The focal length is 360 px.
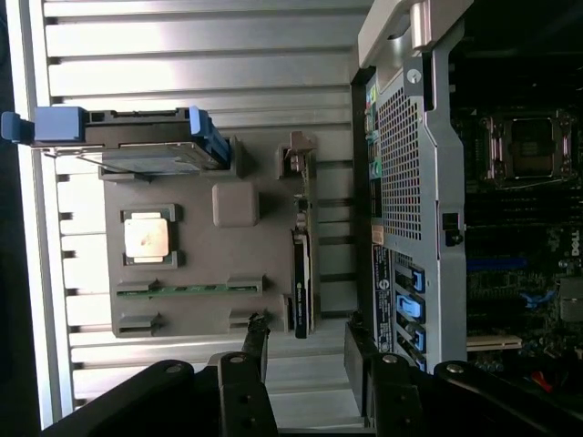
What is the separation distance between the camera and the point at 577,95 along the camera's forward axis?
1.179 feet

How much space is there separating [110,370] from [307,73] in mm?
379

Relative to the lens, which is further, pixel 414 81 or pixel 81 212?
pixel 81 212

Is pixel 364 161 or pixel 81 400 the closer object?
pixel 364 161

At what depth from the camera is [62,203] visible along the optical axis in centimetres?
37.2

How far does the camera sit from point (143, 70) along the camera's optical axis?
0.37 meters

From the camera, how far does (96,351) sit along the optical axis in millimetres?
381

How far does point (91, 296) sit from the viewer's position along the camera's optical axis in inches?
14.87

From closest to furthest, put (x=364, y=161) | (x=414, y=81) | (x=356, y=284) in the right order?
(x=414, y=81) → (x=364, y=161) → (x=356, y=284)

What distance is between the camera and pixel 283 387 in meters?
0.39

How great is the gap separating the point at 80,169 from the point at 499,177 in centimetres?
43.1

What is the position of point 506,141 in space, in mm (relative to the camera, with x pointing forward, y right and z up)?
(358, 218, 82)

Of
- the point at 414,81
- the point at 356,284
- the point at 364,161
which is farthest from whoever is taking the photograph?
the point at 356,284

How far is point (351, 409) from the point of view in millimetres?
387

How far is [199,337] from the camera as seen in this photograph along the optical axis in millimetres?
381

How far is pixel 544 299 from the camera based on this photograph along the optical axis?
14.14 inches

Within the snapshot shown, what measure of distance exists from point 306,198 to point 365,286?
12.7 centimetres

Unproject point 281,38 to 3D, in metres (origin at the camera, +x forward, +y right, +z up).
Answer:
(0.370, -0.009, 0.191)

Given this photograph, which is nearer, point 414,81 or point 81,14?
point 414,81

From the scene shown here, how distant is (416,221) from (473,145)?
171 mm

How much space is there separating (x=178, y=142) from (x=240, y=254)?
177mm

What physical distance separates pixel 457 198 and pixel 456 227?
0.055 feet

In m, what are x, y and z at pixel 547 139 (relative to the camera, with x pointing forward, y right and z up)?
(0.360, 0.260, 0.084)
